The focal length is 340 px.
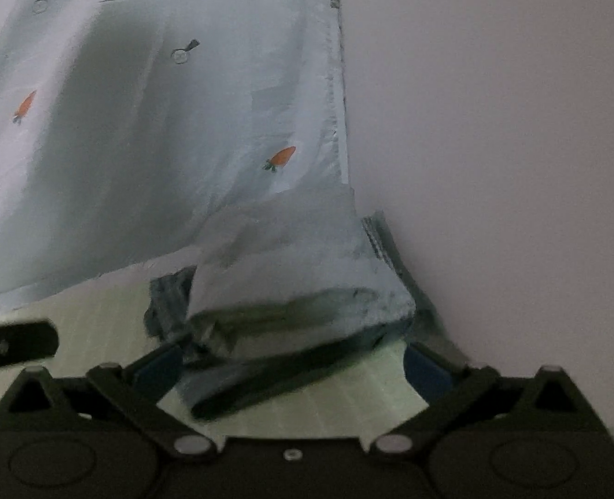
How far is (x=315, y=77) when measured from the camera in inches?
21.48

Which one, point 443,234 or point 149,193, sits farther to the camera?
point 149,193

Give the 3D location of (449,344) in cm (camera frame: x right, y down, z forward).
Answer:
(17.6, 11.5, 38.5)

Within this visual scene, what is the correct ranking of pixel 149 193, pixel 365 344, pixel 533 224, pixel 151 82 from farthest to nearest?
pixel 149 193, pixel 151 82, pixel 365 344, pixel 533 224

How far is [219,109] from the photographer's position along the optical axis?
1.735 feet

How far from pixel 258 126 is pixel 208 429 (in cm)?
47.3

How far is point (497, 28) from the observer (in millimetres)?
225

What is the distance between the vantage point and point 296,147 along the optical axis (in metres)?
0.601

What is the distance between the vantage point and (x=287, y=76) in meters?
0.535

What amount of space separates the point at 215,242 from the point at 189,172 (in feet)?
0.578

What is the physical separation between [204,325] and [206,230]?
194mm

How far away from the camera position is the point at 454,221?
36.3cm

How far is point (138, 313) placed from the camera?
495 mm

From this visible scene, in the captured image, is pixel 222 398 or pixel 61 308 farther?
pixel 61 308

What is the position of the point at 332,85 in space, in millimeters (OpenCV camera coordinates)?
(47, -288, 555)

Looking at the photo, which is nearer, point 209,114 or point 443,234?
point 443,234

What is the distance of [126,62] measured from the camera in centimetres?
43.5

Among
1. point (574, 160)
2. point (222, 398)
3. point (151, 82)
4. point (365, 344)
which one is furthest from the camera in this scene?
point (151, 82)

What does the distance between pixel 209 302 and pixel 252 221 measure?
179 millimetres

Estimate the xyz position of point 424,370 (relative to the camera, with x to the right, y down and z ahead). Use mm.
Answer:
(39, 40, 105)

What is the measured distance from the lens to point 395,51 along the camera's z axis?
391 millimetres

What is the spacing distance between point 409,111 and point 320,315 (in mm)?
277

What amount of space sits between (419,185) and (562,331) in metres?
0.254
